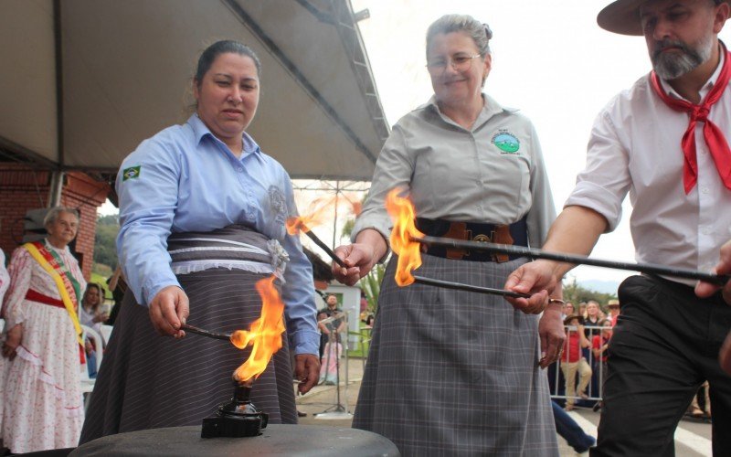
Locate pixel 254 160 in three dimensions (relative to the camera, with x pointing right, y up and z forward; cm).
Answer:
(-44, 27, 285)

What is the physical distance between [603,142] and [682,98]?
30 centimetres

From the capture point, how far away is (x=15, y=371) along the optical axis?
18.9 ft

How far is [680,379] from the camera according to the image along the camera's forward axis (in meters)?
2.28

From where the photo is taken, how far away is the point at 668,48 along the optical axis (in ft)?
8.09

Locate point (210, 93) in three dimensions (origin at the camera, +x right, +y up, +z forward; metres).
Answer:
(-0.59, 0.51, 2.74)

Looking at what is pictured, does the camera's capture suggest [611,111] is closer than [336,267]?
No

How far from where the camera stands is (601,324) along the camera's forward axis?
1204 centimetres

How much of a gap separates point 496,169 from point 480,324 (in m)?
0.61

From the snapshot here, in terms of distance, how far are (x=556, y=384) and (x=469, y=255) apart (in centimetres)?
835

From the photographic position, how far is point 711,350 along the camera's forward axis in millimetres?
2223

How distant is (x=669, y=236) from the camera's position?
96.7 inches

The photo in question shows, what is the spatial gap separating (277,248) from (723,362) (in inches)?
59.4

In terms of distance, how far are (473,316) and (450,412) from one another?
1.20ft

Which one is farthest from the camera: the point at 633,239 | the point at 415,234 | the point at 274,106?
the point at 274,106

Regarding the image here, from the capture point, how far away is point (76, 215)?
248 inches

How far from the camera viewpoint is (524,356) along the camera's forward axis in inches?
108

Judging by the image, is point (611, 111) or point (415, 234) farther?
point (611, 111)

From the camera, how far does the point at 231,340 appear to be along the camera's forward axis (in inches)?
75.4

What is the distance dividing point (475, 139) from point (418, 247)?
0.91 m

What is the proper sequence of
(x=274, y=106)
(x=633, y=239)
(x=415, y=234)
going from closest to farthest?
(x=415, y=234) → (x=633, y=239) → (x=274, y=106)

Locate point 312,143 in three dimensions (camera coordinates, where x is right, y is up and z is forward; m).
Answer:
(-0.62, 0.99, 8.43)

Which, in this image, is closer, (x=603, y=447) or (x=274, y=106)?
(x=603, y=447)
